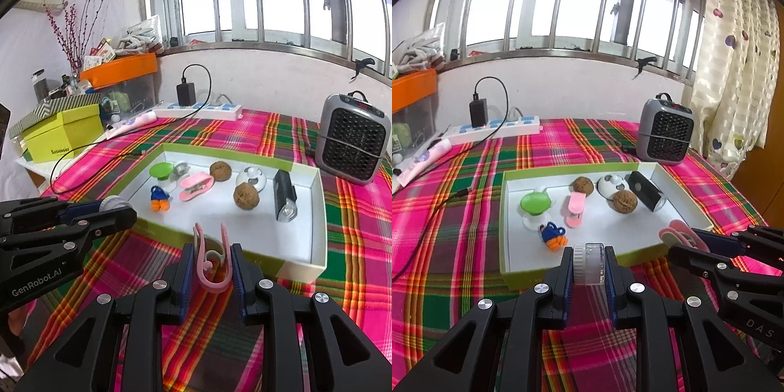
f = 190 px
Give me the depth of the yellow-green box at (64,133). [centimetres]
About 35.2 centimetres.
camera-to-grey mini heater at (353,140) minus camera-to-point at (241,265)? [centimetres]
About 9.5 centimetres.
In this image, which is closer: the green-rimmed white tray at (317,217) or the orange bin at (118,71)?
The green-rimmed white tray.
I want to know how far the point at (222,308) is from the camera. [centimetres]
About 13.5 centimetres.
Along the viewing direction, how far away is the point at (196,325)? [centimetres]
About 12.6 centimetres.
